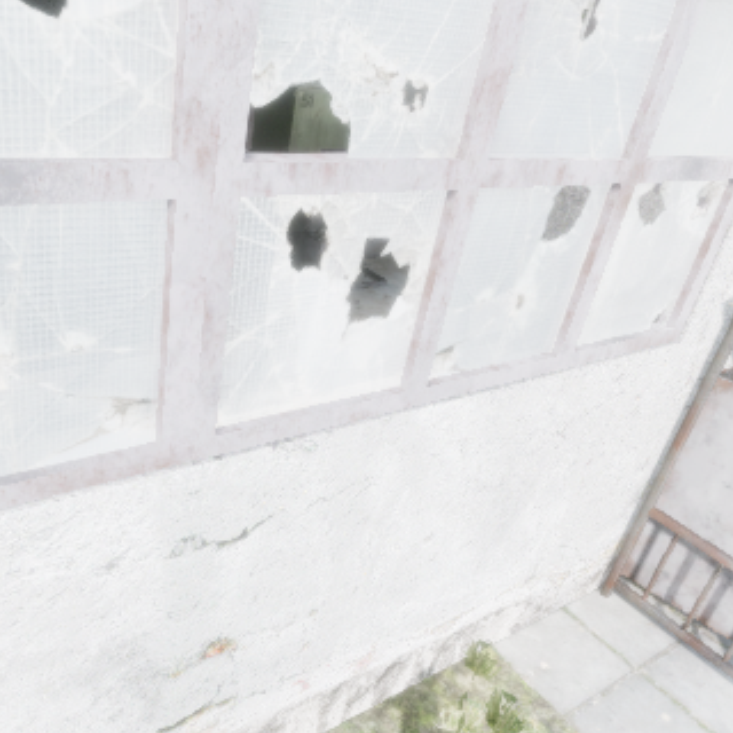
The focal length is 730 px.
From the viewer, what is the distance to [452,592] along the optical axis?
5.31 m

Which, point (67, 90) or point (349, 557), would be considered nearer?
point (349, 557)

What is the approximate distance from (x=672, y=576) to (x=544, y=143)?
14.5 m

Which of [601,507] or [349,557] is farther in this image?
[601,507]

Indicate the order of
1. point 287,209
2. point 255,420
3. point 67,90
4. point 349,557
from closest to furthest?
point 255,420, point 349,557, point 67,90, point 287,209

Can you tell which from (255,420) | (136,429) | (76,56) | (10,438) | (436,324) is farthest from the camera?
(76,56)

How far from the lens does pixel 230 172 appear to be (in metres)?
2.66

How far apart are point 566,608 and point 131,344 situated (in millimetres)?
6203

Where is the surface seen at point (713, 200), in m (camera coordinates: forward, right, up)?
(5.26, 2.27, 1.08)

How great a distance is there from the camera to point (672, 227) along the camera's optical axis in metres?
10.9

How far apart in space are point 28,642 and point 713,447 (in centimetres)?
563

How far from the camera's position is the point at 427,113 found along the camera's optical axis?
14.1m

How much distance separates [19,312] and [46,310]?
0.37 metres

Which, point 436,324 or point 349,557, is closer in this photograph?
point 436,324

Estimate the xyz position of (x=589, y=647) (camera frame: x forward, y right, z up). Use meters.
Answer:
(6.46, 1.90, -2.45)

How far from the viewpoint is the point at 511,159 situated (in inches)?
144

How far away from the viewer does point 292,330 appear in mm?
10905

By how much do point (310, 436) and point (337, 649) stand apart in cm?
188

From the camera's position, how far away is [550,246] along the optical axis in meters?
12.4

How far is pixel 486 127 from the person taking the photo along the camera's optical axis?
3.40 metres

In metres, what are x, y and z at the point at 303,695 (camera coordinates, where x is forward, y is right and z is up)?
(4.68, -0.43, -2.17)

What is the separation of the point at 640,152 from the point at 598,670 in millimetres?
4232

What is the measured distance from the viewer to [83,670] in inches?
129
